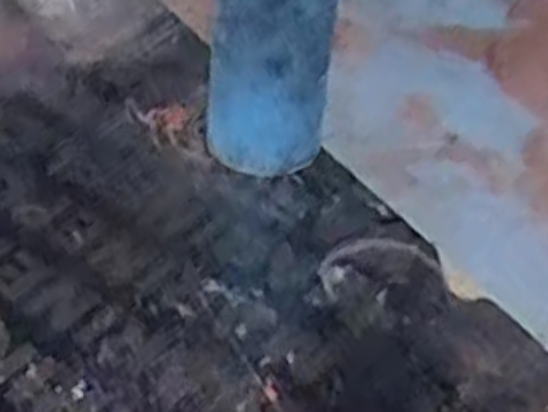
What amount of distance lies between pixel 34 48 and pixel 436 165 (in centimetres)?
95.1

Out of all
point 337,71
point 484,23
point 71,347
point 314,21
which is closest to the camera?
point 71,347

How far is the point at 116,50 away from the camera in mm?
689

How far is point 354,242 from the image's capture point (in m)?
0.559

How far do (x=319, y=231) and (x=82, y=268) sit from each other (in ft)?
0.432

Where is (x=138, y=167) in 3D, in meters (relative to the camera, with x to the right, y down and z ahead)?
(-0.081, -0.023, 0.601)

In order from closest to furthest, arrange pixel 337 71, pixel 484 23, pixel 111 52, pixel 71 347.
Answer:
1. pixel 71 347
2. pixel 111 52
3. pixel 337 71
4. pixel 484 23

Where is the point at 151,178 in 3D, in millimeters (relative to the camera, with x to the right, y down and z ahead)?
(-72, -16, 595)

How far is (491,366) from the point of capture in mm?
506

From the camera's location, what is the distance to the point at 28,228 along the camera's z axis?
1.810 feet

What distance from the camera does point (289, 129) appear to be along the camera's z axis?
0.586 metres

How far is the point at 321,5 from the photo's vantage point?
0.542 metres

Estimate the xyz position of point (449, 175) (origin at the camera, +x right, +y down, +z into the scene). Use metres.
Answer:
(0.263, -0.046, 1.535)

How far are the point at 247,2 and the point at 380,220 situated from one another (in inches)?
5.64

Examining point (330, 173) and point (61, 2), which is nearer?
point (330, 173)

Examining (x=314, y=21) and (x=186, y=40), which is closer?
(x=314, y=21)

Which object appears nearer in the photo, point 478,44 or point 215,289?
point 215,289

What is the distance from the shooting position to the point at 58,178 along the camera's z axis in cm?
58.6

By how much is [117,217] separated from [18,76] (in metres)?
0.159

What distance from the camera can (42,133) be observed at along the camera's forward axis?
616mm

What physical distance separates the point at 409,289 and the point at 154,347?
0.137m

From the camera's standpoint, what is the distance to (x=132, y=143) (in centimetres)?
61.8

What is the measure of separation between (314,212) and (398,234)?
4.9cm
